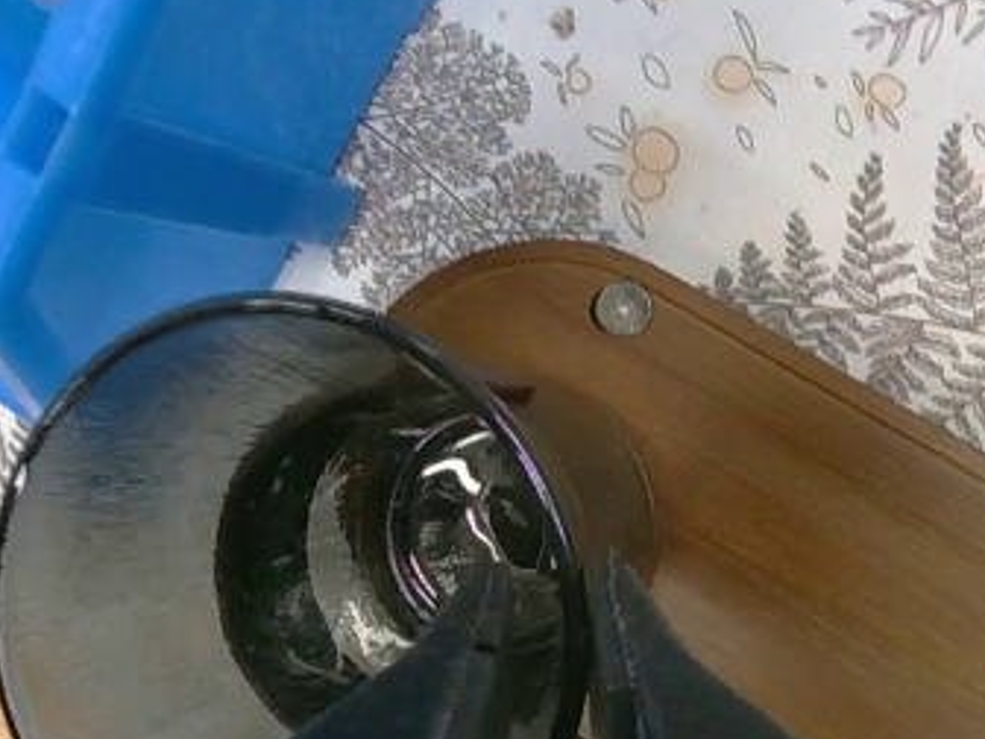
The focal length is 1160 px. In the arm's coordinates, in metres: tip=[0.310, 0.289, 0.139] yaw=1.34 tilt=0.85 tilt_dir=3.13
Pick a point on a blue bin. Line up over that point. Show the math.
Blue bin: at (101, 162)
Going straight down, the gripper lands at: (668, 512)
Offset right in the image ≈ -0.079 m
Offset up in the image ≈ 0.062 m
Image right, in the arm's axes = (cos(yaw), sin(yaw)) = (cos(1.34), sin(1.34)) = (0.229, 0.973)
Image up, in the arm's axes = (-sin(yaw), cos(yaw)) = (-0.973, 0.229)
Move = offset right × image right + offset up × image up = -0.079 × (0.229, 0.973) + 0.062 × (-0.973, 0.229) = (-0.078, -0.063) m
Goal = tip + move = (0.310, 0.289) + (-0.078, -0.063) = (0.232, 0.226) m
Length of the move = √((-0.078)² + (-0.063)²) = 0.100 m
Lined up before the move (within 0.02 m)? 0.100 ≥ 0.02, so no
